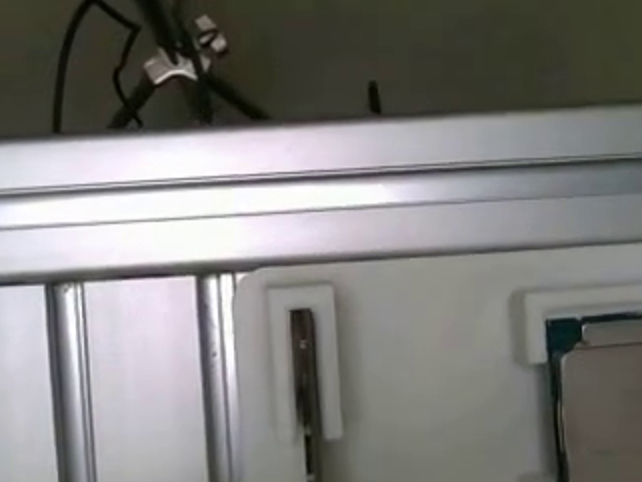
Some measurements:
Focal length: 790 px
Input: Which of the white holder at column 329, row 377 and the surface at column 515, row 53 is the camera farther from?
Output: the surface at column 515, row 53
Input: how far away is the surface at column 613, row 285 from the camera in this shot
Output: 0.200 m
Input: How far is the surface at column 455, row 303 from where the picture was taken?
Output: 0.201 m
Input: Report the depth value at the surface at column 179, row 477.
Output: 0.205 m
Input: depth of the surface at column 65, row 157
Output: 0.206 m
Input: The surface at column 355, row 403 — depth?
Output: 0.199 m
